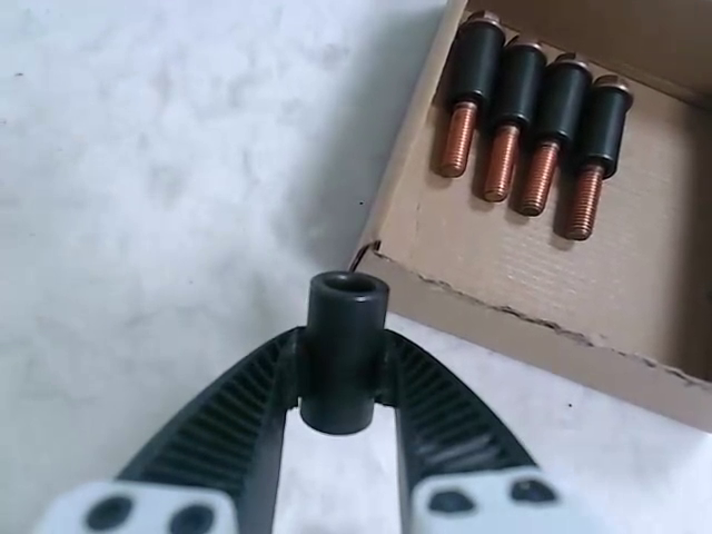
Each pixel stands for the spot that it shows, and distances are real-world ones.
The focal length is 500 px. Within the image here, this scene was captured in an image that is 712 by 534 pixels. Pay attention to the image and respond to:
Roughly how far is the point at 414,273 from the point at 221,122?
106 mm

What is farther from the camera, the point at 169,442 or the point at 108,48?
the point at 108,48

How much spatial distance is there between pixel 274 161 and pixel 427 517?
14.9cm

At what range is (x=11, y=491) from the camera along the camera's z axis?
14.4 centimetres

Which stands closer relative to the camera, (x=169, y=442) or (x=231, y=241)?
(x=169, y=442)

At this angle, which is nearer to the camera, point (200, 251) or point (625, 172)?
point (200, 251)

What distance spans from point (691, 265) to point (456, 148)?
0.11 m

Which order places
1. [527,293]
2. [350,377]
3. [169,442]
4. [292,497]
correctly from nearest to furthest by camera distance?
[169,442]
[350,377]
[292,497]
[527,293]

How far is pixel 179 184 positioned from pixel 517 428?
14.9 centimetres

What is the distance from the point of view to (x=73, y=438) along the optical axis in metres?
0.15

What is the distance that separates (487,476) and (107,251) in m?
0.15

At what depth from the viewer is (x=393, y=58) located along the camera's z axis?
21.7 cm

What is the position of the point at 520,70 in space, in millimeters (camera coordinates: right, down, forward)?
(62, -80, 204)

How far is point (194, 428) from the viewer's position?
0.09 meters

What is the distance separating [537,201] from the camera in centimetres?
19.3

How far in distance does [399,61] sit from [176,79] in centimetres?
9.2

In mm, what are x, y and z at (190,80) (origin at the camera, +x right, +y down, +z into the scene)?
(-69, -73, 197)

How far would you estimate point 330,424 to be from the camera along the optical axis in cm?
12.4

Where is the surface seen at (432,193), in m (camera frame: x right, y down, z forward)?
(0.025, -0.029, 0.198)

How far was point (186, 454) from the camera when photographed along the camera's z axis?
85 mm

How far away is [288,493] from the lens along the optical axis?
0.512 ft

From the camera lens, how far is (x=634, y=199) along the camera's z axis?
21.2 centimetres

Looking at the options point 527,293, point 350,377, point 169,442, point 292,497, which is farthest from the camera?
point 527,293
